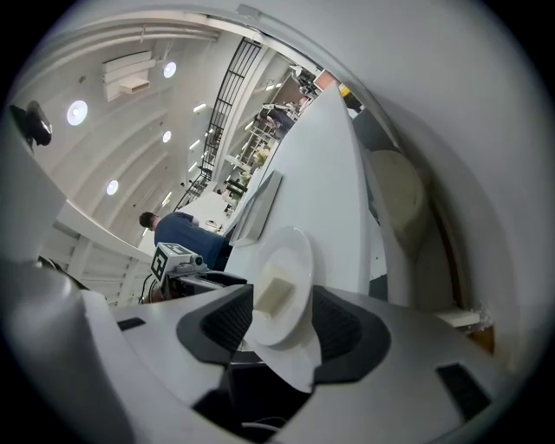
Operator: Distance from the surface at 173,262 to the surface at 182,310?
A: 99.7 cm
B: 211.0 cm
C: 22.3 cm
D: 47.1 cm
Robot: C
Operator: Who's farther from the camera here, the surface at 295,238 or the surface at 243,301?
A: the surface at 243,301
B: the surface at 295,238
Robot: B
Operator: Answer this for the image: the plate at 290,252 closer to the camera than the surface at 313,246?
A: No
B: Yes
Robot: A
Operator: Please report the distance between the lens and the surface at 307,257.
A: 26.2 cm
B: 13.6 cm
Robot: B
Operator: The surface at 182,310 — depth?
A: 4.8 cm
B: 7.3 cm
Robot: A
